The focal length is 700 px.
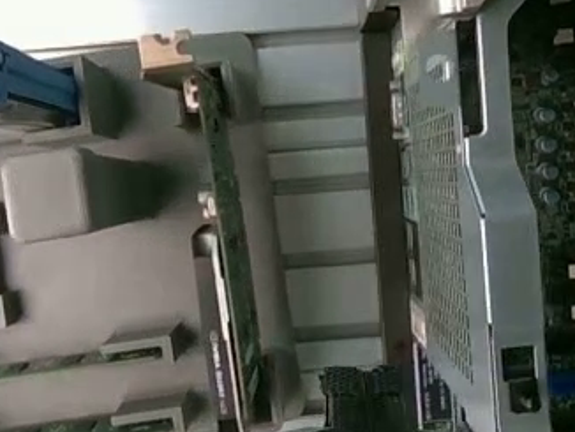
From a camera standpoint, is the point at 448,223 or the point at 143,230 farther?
the point at 143,230

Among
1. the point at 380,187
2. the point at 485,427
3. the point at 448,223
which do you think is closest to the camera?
the point at 485,427

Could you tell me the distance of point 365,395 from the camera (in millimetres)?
136

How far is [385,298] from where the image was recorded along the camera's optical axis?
35.9cm

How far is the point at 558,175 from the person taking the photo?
0.348 meters

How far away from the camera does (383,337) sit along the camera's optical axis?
0.361m

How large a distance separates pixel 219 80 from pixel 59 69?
2.92 inches

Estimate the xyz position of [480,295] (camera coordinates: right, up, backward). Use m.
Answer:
(0.059, -0.024, -0.212)

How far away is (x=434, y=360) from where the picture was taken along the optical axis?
30.1 centimetres

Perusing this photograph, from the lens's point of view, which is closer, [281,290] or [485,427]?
[485,427]

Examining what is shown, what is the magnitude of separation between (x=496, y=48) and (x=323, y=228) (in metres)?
0.174

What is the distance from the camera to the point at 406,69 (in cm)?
31.1

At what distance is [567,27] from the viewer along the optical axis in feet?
1.094

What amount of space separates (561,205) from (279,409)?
0.572 ft

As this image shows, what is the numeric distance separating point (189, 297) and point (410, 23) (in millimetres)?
177

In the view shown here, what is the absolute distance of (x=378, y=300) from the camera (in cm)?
37.0

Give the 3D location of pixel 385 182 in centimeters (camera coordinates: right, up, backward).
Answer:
(5.0, 1.7, -35.4)

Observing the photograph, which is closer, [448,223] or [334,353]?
[448,223]

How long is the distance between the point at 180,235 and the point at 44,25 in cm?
13.5

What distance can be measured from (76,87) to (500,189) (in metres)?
0.209

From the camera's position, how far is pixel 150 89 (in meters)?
0.362

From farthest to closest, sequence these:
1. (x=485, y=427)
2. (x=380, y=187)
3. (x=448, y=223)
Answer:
(x=380, y=187)
(x=448, y=223)
(x=485, y=427)

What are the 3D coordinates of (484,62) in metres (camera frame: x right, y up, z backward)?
(0.062, 0.049, -0.216)
